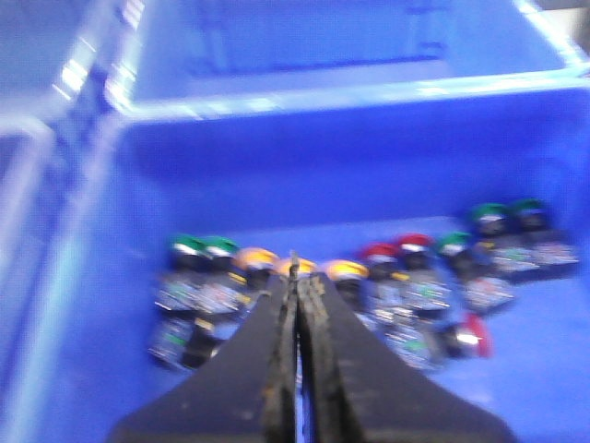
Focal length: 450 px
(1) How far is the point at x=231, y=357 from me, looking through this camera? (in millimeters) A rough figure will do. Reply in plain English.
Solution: Close to 74 millimetres.
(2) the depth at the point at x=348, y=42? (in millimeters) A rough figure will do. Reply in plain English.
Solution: About 679 millimetres from the camera.
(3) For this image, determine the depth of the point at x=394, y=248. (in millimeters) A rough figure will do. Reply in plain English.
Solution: Approximately 427 millimetres.
